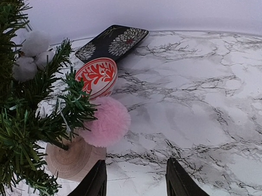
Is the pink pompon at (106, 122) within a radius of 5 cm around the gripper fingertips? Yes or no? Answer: No
